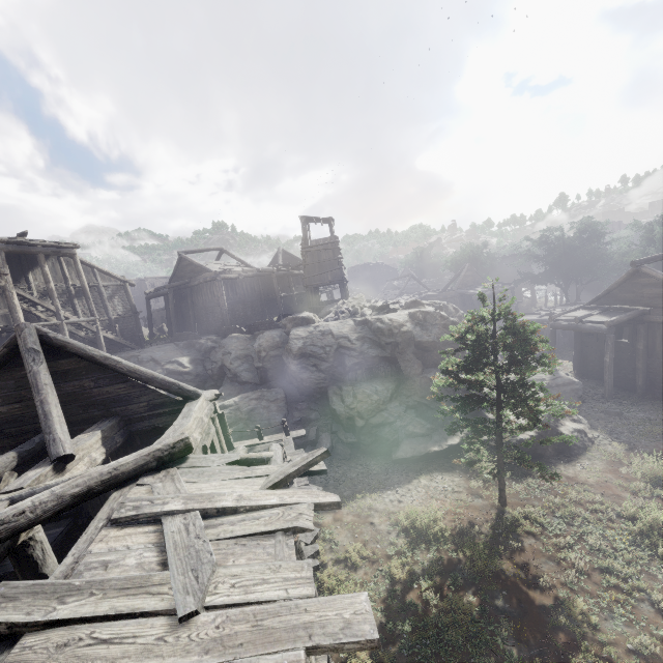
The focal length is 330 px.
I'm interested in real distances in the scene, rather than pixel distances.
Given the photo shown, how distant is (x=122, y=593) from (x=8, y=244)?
2654 centimetres

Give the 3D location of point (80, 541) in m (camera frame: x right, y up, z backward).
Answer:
(-3.40, -2.84, -4.48)

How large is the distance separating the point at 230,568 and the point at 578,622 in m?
9.39

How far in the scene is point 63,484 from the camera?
5.30m

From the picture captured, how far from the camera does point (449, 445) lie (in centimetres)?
1536

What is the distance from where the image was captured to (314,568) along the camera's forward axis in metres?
7.23

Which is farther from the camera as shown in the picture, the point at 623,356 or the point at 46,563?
the point at 623,356

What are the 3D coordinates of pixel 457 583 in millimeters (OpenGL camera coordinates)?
(3577, -7169, -9422)

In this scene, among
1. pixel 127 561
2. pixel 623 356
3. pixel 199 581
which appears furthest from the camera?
pixel 623 356

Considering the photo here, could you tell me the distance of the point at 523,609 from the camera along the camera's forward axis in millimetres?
8570

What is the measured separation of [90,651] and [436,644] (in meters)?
8.33

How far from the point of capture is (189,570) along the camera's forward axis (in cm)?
379

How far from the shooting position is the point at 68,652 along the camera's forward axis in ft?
9.75

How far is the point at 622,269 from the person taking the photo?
131 ft

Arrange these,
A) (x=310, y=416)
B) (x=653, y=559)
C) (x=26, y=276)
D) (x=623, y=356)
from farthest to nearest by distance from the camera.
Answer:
(x=26, y=276), (x=623, y=356), (x=310, y=416), (x=653, y=559)

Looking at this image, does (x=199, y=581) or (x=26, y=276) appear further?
(x=26, y=276)

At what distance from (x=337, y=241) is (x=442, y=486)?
21.5 meters

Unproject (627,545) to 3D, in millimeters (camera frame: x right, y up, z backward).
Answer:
(8922, -6453, -10000)

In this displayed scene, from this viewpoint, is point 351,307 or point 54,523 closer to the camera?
point 54,523

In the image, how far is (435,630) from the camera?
8.27 metres

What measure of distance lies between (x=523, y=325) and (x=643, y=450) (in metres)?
10.1

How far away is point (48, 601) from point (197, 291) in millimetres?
31919

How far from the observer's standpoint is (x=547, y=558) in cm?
991
